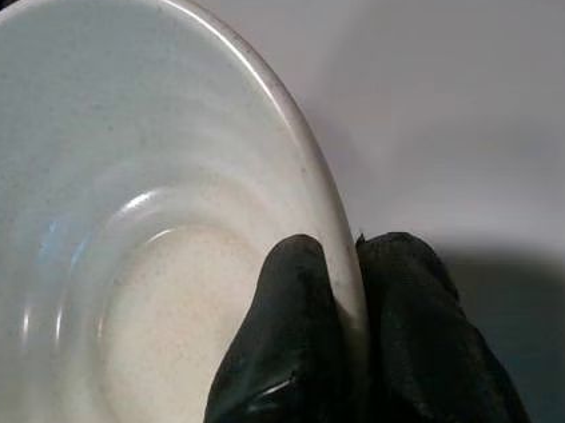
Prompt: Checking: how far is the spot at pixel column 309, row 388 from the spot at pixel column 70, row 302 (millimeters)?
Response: It's about 125 mm.

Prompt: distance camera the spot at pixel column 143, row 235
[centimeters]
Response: I'd estimate 15.5 cm.

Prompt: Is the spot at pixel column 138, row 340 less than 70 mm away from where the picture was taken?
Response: no

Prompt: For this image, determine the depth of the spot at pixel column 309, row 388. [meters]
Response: Somewhere near 0.061 m.

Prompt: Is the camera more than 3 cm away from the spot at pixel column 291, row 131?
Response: yes

